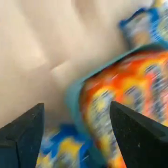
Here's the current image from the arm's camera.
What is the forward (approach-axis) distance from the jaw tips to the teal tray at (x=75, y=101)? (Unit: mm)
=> Around 121mm to go.
